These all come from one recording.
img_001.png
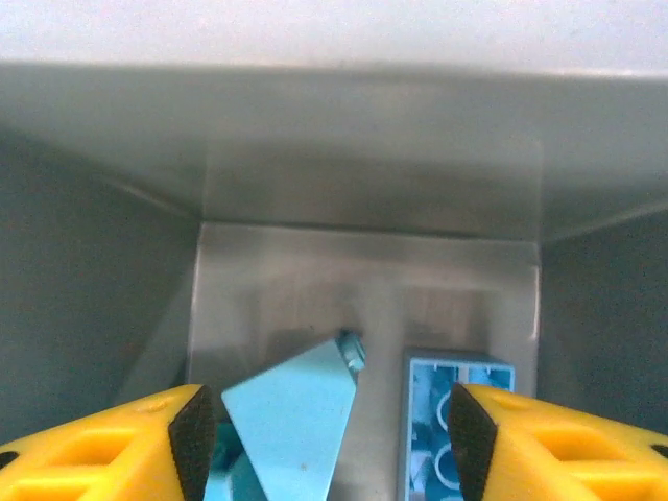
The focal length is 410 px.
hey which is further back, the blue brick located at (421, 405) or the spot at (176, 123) The farther one is the blue brick located at (421, 405).
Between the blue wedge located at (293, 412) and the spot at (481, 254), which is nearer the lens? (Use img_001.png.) It looks like the blue wedge located at (293, 412) is nearer.
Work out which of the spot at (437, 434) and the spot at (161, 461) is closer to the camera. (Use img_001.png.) The spot at (161, 461).
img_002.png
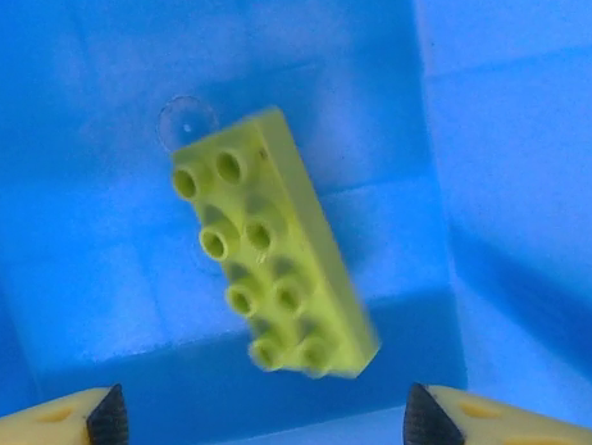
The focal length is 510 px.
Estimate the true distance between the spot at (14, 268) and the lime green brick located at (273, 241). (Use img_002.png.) Roughly 7.4 centimetres.
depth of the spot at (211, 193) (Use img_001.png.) About 11.3 centimetres from the camera.
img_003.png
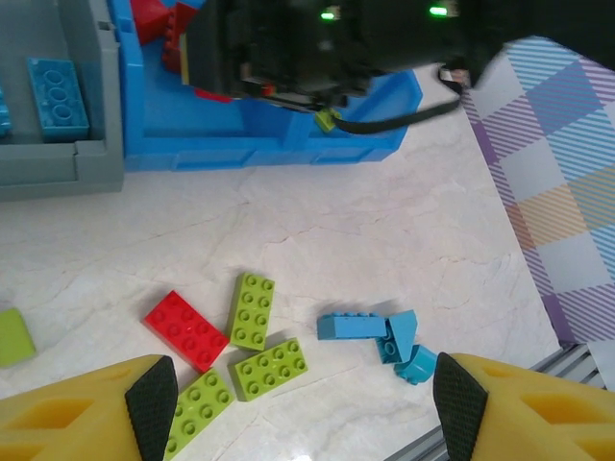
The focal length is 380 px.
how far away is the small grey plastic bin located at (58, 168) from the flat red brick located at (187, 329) Around 14.9 centimetres.
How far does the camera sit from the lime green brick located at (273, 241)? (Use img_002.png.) I'd say 11.8 centimetres.
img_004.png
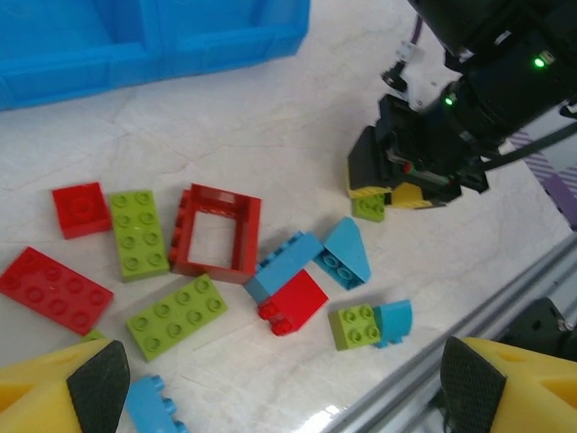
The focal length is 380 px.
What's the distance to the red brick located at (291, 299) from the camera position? 28.4 centimetres, roughly.
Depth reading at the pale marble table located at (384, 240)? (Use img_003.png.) The camera is 46.9 centimetres from the pale marble table located at (384, 240).
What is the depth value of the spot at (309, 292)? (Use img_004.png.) The spot at (309, 292) sits about 29.3 centimetres away.
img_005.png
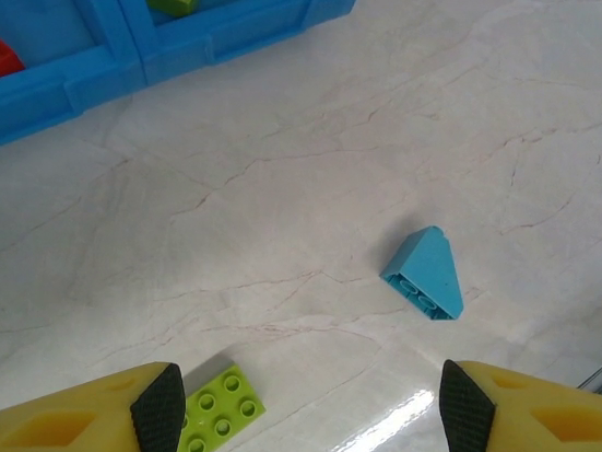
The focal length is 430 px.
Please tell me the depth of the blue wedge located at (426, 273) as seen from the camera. It's roughly 26.4 centimetres from the lens.
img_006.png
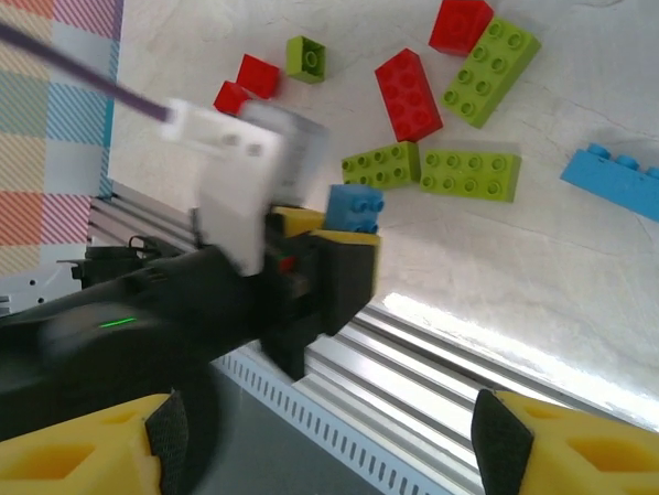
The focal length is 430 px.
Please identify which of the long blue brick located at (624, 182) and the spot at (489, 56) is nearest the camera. the long blue brick located at (624, 182)
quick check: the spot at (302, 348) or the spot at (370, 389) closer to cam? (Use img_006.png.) The spot at (302, 348), it seems.
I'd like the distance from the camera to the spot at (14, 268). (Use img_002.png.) Maybe 13.2 centimetres.
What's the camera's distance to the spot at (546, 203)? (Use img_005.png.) I'd say 33.4 centimetres.
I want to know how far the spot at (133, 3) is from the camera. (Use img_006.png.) I'd estimate 62.3 centimetres.
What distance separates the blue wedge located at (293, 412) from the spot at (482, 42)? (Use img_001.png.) My estimate is 10.5 centimetres.
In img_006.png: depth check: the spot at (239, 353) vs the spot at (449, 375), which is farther The more distant is the spot at (239, 353).
